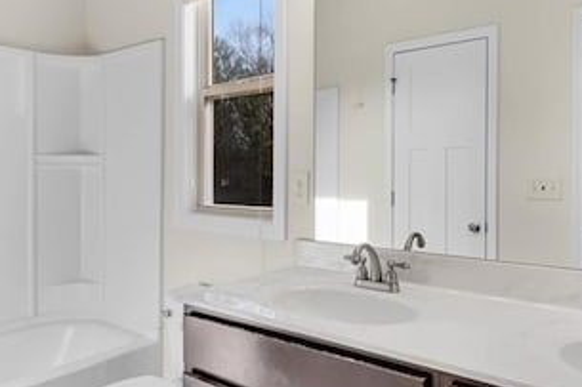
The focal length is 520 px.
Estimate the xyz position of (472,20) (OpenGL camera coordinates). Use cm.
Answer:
(53, 51, -149)

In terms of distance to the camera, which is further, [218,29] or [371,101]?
[218,29]

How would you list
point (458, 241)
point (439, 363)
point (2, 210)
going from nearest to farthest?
point (439, 363) < point (458, 241) < point (2, 210)

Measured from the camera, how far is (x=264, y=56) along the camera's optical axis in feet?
6.54

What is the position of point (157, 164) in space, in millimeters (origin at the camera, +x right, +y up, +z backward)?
(-622, 137, -2407)

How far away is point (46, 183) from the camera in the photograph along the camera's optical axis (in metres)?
2.70

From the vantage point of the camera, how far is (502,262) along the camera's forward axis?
142 cm

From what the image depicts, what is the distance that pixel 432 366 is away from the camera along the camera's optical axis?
99 centimetres

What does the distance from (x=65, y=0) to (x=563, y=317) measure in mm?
2770

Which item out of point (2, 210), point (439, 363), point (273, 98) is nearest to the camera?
point (439, 363)

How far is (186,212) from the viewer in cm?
229

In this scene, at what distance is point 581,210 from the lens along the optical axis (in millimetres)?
1312

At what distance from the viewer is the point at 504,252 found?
1.43m

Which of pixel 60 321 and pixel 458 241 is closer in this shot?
pixel 458 241

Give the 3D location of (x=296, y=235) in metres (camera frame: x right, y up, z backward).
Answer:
(0.02, -0.15, -1.89)

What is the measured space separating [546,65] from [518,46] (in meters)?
0.09

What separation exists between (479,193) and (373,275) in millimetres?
389

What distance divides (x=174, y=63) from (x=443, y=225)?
1413 mm

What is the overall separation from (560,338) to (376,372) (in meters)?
0.39

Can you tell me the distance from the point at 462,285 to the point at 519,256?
18 centimetres

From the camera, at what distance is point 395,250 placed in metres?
1.63

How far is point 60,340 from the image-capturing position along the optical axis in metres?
2.63

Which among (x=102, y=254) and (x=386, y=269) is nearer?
(x=386, y=269)
